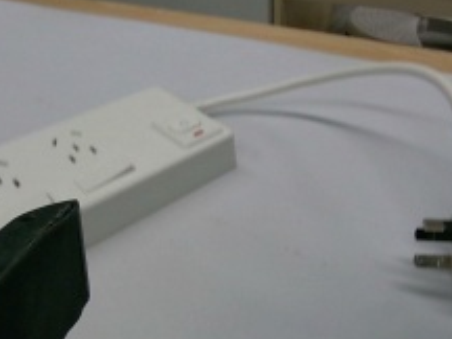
Q1. I need to know if the surface at (x=427, y=172) is closer than 0.2 m to the camera.
A1. nope

Q2. In terms of distance from the camera, does the surface at (x=132, y=272) exceed the surface at (x=143, y=66)?
A2. nope

Q3. From where this photo was taken, how far away is the power strip at (x=17, y=189) (meters)?
A3. approx. 0.237 m

Q4. please estimate depth for the surface at (x=293, y=67)
[meters]
A4. approx. 0.388 m

